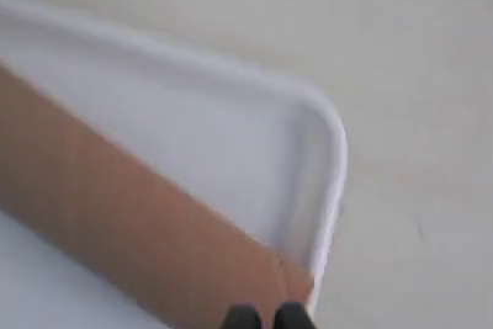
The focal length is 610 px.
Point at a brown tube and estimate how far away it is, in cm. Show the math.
Pixel: (97, 203)
Edges: (33, 228), (97, 134)
Apparent size = √((97 − 33)² + (228 − 134)²) = 114 px
True size ≈ 4.7 cm
Depth = focal length × true size ÷ apparent size = 610 × 4.7 ÷ 114 = 25.1 cm
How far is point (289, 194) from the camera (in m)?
0.290
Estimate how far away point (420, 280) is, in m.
0.294
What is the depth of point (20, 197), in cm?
24.9
